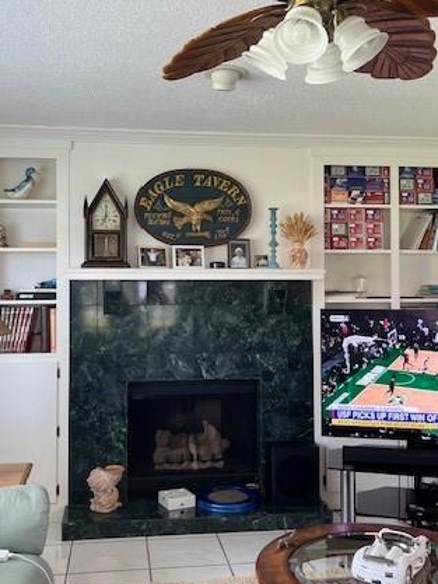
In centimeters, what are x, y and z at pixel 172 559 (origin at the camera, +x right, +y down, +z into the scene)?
(-25, 145, 352)

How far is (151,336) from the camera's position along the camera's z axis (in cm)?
419

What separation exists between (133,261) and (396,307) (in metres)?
1.85

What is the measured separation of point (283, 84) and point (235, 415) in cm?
231

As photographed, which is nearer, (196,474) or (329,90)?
(329,90)

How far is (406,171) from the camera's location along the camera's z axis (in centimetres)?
455

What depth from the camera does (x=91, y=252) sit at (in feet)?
13.5

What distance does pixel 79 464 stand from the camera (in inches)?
163

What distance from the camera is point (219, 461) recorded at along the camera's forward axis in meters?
4.45

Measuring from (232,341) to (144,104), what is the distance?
1.65 meters

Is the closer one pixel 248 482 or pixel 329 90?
pixel 329 90

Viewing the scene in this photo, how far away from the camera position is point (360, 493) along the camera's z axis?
156 inches

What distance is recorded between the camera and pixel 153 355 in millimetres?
4195

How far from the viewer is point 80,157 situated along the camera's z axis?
4176 millimetres

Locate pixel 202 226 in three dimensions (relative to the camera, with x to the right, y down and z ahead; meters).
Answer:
(-0.11, -0.45, 4.30)

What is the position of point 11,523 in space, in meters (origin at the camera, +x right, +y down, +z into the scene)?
(-0.78, 0.86, 2.40)

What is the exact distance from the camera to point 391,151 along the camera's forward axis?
14.7 ft

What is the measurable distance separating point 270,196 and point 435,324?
1385 mm

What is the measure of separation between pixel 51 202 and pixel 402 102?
2.24 metres

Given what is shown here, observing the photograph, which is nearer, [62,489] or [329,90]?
[329,90]

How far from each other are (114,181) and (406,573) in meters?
2.99
